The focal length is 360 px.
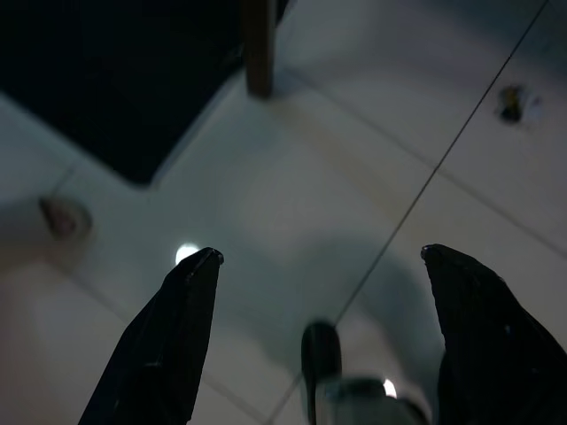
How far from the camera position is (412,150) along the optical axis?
2.287 feet

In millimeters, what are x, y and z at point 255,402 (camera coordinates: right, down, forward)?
(-53, 326, 613)

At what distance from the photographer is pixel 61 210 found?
68.2 centimetres

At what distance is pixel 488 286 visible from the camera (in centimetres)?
8.3

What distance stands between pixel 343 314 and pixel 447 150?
1.213 ft

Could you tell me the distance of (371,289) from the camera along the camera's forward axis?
645mm

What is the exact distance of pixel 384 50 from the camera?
2.605 feet

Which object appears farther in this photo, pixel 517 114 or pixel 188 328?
pixel 517 114

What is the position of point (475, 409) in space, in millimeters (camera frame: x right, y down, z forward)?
(41, 43, 78)

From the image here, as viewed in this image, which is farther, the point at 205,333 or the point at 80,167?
the point at 80,167

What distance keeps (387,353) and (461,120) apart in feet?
1.542

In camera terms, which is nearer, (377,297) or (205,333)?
(205,333)

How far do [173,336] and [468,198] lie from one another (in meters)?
0.707

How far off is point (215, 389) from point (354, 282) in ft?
0.988

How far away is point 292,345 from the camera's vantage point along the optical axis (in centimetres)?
62.3

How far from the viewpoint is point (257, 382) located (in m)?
0.617

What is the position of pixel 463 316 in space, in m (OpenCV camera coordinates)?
(0.043, 0.025, 0.087)

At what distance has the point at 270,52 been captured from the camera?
0.599 meters

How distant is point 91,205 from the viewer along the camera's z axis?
0.677 metres

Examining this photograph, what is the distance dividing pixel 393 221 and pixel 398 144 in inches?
6.05

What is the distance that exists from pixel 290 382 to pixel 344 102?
536 millimetres
